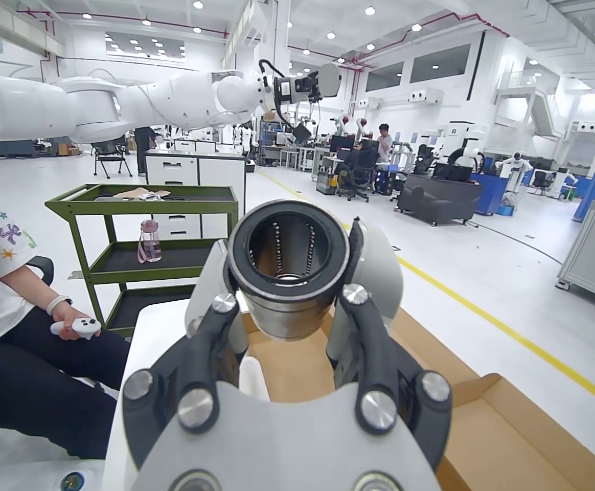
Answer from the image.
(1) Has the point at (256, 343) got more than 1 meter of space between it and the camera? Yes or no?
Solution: no
